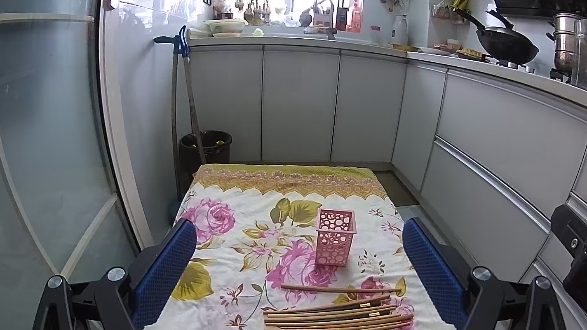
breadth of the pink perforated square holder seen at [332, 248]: 6.7 cm
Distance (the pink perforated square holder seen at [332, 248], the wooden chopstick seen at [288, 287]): 11.7 cm
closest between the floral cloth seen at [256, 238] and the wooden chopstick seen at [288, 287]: the wooden chopstick
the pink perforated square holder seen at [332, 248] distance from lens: 47.8 cm
